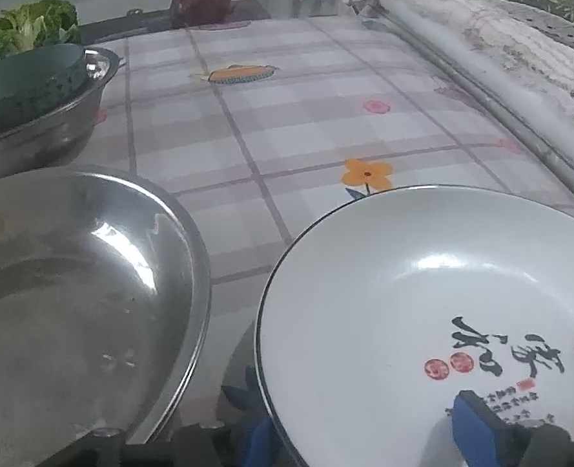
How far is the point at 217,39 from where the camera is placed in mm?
508

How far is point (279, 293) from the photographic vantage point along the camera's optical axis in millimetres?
166

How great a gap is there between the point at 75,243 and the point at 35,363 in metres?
0.068

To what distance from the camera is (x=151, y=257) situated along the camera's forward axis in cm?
21.1

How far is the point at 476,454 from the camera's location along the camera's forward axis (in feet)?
0.341

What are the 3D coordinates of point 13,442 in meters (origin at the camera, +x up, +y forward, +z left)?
(-0.077, 0.157, 0.113)

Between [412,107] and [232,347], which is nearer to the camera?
[232,347]

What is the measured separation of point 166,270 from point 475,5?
45.9cm

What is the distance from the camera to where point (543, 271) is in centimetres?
20.1

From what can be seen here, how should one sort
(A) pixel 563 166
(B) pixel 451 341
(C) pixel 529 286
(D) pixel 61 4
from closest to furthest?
(B) pixel 451 341, (C) pixel 529 286, (A) pixel 563 166, (D) pixel 61 4

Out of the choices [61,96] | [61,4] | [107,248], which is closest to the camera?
[107,248]

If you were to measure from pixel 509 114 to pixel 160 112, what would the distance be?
0.996 ft

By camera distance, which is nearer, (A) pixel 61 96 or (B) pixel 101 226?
(B) pixel 101 226

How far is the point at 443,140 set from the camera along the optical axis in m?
0.327

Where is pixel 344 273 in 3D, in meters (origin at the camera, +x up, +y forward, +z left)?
(-0.016, 0.188, -0.023)

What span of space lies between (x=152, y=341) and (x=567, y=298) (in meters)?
0.185

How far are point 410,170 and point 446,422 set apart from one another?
0.180 meters

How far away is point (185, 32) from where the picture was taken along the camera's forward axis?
1.764 ft

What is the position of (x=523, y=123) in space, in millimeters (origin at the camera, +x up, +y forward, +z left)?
(104, 388, -208)

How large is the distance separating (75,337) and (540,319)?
205 mm

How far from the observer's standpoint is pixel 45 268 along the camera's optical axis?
0.732 feet

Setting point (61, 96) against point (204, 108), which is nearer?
point (61, 96)

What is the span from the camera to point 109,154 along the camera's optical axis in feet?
1.035
